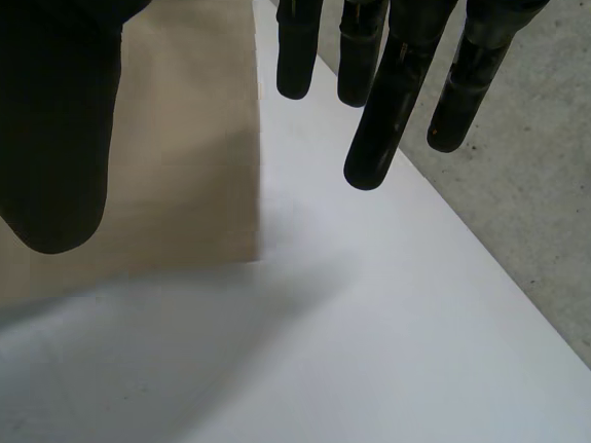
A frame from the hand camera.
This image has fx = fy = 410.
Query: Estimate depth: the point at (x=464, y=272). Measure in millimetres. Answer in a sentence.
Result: The point at (x=464, y=272) has a depth from the camera of 489 millimetres.
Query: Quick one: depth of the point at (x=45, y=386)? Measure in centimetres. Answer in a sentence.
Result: The camera is separated from the point at (x=45, y=386) by 20 centimetres.
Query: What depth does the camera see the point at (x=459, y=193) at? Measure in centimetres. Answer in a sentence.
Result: The point at (x=459, y=193) sits 58 centimetres from the camera.
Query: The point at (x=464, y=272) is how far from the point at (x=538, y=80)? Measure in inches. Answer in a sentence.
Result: The direct distance between the point at (x=538, y=80) and the point at (x=464, y=272) works out to 10 inches.
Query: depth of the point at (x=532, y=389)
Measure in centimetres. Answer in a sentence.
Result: The depth of the point at (x=532, y=389) is 43 centimetres.
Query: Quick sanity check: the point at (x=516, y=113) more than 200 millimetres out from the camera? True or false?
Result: True
